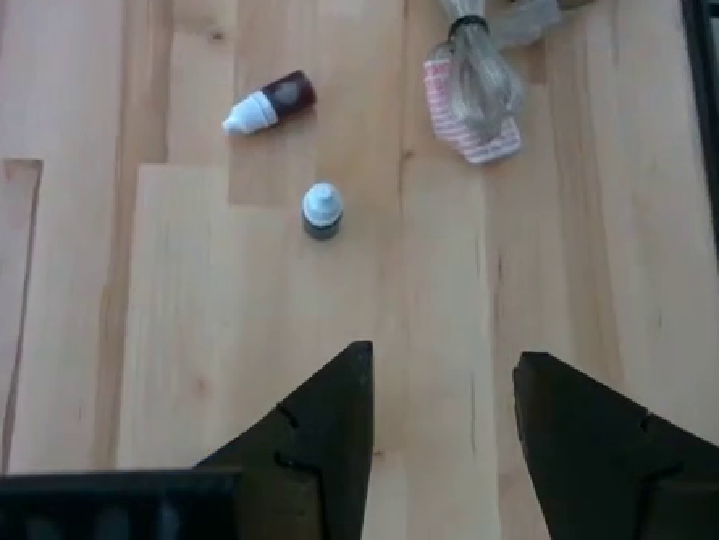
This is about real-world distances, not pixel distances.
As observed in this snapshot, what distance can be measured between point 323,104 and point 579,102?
0.15m

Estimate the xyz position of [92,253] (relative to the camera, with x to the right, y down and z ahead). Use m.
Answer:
(-0.126, -0.008, 0.259)

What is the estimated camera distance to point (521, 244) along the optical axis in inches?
10.95

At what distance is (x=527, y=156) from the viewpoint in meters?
0.29

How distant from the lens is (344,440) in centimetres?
7.0

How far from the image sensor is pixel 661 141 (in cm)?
29.9

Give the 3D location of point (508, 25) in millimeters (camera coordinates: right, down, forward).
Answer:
(84, -137, 288)

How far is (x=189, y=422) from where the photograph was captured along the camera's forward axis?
0.811 ft

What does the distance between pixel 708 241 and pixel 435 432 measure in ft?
0.64

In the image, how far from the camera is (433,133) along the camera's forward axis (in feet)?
0.94

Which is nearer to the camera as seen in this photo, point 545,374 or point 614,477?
point 614,477

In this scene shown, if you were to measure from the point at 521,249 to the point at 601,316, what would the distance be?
5.7 cm

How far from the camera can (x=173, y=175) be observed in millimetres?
270

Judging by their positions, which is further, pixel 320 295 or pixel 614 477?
pixel 320 295

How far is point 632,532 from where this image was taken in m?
0.06

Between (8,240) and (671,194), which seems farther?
(671,194)

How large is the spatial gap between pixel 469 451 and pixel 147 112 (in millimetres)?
236

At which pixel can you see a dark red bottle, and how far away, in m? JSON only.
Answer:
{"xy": [272, 104], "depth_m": 0.265}
